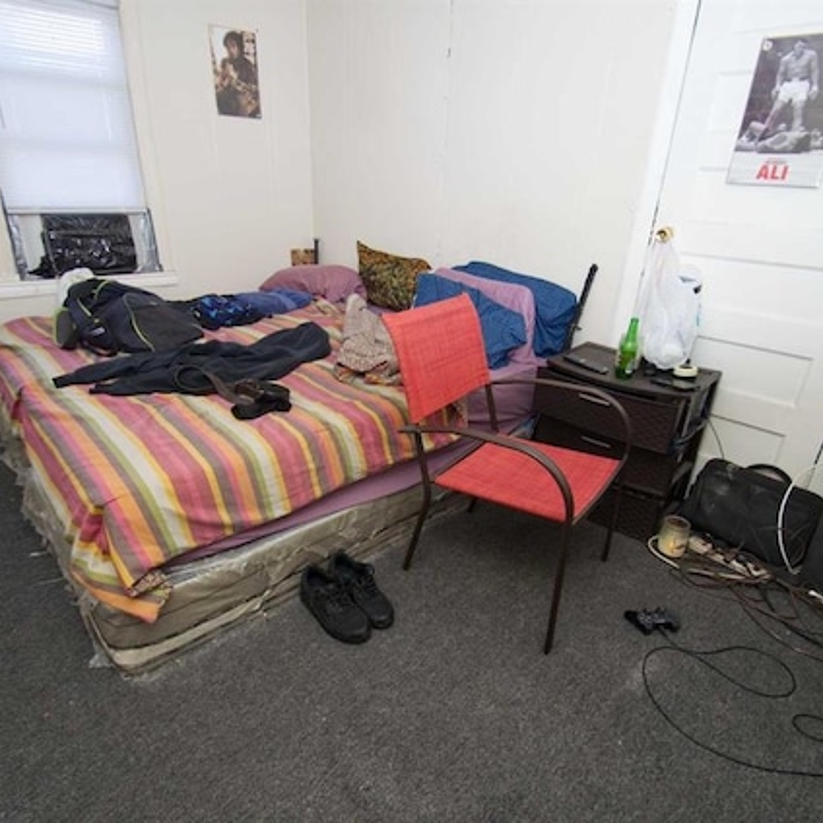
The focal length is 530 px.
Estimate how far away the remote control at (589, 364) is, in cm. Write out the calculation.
Edges: (563, 355), (607, 373)
True size parallel to the image plane ≈ 20.0 cm
Size in the image = √((607 − 563)² + (373 − 355)²) = 48 px
Depth = focal length × true size / size in the image = 530 × 20.0 / 48 = 220.8 cm
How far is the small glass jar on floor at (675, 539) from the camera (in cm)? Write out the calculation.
Edges: (673, 514), (673, 559)
True size parallel to the image plane ≈ 17.9 cm
Size in the image = 559 − 514 = 45 px
Depth = focal length × true size / size in the image = 530 × 17.9 / 45 = 210.8 cm
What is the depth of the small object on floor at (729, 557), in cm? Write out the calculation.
Edges: (687, 545), (770, 579)
True size parallel to the image plane ≈ 34.9 cm
Size in the image = √((770 − 687)² + (579 − 545)²) = 90 px
Depth = focal length × true size / size in the image = 530 × 34.9 / 90 = 205.5 cm
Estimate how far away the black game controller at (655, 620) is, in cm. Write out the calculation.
Edges: (627, 621), (678, 618)
True size parallel to the image plane ≈ 17.0 cm
Size in the image = √((678 − 627)² + (621 − 618)²) = 51 px
Depth = focal length × true size / size in the image = 530 × 17.0 / 51 = 176.7 cm
